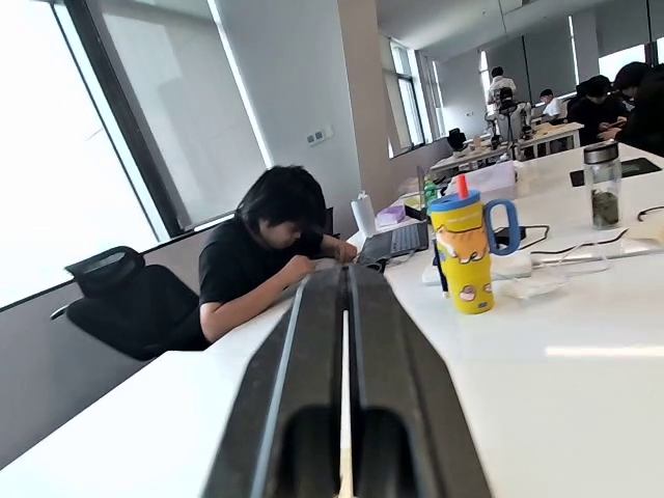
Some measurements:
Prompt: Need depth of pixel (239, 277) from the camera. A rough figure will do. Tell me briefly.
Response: 94 cm, roughly.

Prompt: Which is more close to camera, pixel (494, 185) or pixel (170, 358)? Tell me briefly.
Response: Pixel (170, 358), it seems.

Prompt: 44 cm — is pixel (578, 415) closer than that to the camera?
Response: Yep

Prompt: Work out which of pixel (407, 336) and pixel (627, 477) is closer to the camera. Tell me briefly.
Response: Pixel (407, 336), by the look of it.

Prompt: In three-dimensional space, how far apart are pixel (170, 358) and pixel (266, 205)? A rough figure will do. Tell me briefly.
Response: Roughly 48 cm in a straight line.

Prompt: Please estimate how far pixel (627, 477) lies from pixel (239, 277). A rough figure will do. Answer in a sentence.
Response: It's about 88 cm.

